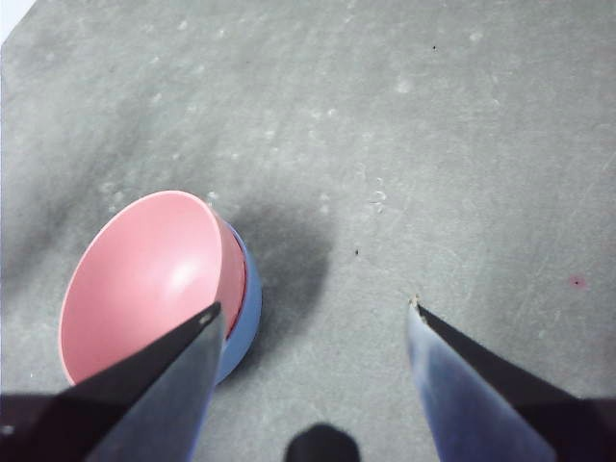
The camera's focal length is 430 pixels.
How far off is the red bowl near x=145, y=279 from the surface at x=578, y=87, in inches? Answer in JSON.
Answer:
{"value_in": 15.7}
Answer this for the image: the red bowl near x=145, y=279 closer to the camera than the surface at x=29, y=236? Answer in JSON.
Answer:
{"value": true}
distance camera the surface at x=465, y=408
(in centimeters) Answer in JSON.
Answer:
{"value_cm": 9.4}
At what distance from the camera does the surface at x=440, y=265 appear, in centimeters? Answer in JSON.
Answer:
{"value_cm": 33.5}
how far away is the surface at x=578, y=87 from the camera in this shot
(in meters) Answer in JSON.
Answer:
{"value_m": 0.370}
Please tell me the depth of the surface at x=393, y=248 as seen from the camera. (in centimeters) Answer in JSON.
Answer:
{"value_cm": 35.4}
